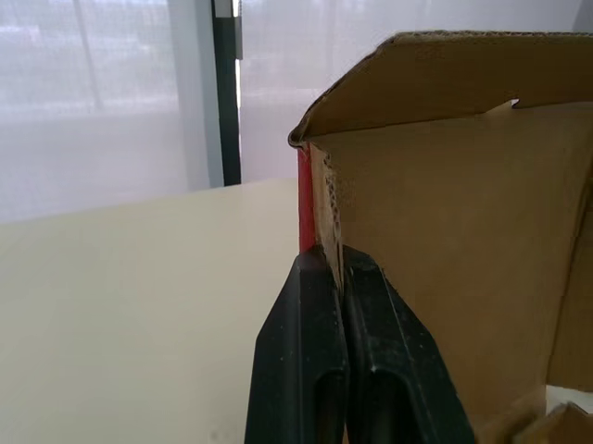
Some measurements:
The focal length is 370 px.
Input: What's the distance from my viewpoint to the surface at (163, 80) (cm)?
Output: 64.3 centimeters.
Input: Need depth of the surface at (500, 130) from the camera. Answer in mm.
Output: 169 millimeters.
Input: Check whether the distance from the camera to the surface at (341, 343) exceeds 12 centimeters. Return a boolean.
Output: False
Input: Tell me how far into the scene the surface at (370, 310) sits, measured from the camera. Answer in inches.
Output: 2.6 inches.
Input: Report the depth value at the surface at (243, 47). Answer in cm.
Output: 68.2 centimeters.
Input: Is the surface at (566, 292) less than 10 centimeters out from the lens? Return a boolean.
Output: False
